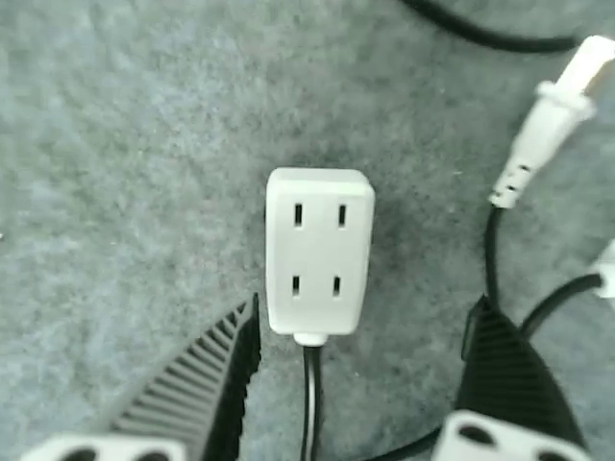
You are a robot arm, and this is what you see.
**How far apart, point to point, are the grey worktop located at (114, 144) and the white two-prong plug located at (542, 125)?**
approximately 11.9 cm

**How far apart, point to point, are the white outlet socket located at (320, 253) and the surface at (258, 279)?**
approximately 3.2 cm

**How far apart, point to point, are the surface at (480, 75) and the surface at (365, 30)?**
approximately 3.5 cm

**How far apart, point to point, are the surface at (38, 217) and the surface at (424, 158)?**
approximately 11.4 cm

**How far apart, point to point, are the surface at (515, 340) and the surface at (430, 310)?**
approximately 3.9 cm

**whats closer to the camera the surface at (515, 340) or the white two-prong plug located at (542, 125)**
the surface at (515, 340)

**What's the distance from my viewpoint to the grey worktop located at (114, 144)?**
approximately 12.4 cm

